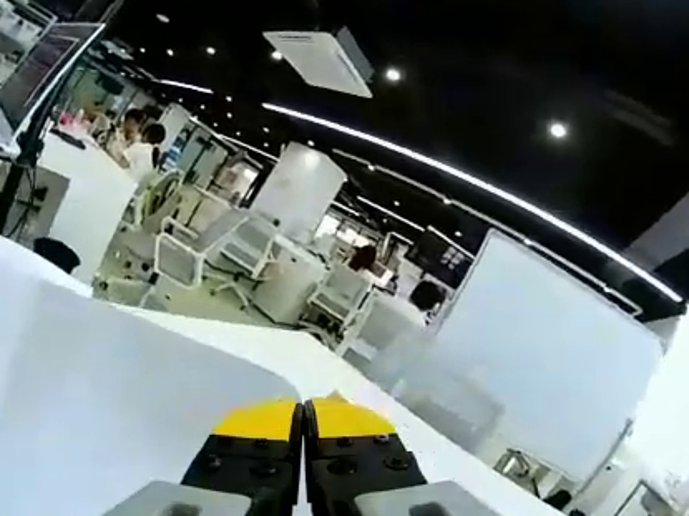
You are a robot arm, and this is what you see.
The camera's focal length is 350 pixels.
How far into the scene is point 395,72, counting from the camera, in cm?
About 291.3 cm.
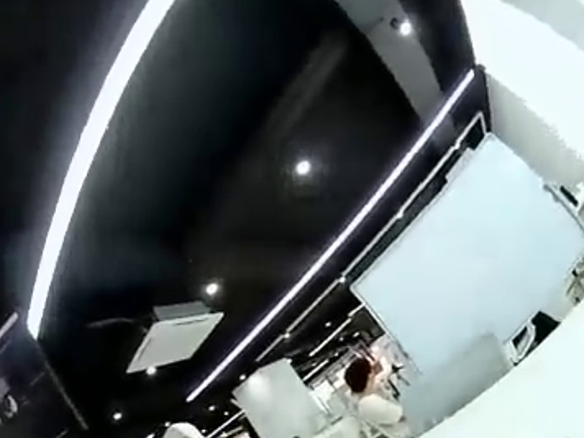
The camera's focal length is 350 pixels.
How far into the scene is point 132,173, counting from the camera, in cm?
About 223.6 cm.
